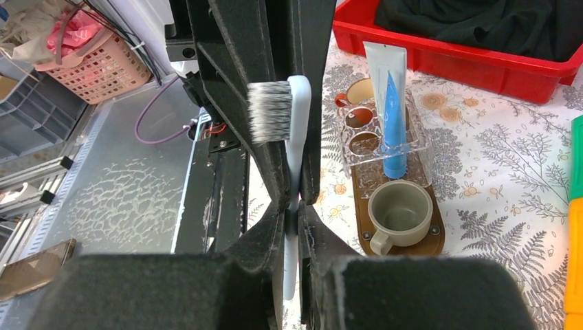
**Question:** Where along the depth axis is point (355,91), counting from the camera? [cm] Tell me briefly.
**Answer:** 45.2 centimetres.

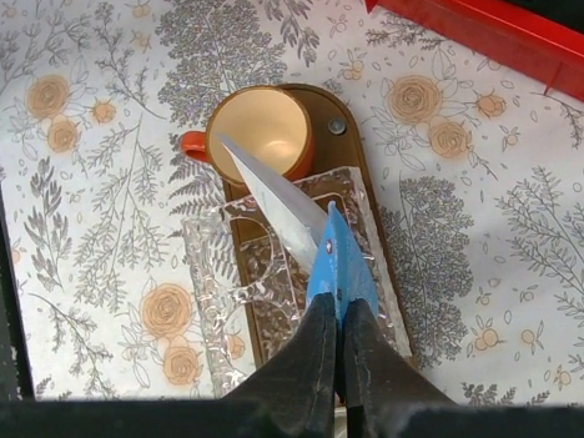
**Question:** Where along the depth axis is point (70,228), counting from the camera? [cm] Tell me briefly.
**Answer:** 43.6 centimetres.

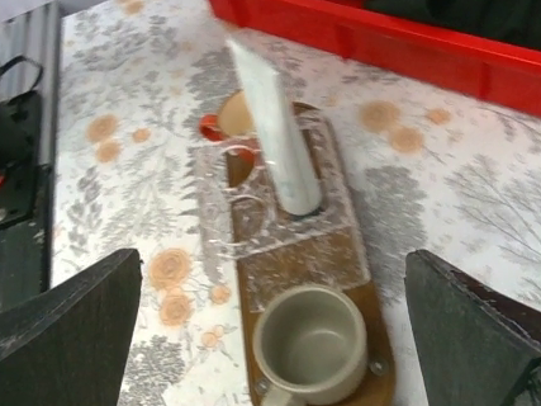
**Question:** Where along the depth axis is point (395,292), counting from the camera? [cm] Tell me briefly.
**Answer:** 41.3 centimetres.

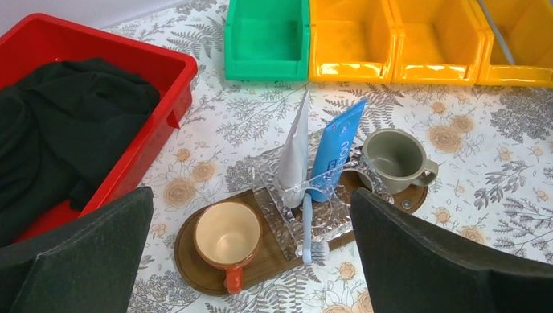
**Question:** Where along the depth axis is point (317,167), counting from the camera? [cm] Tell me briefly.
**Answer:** 32.7 centimetres.

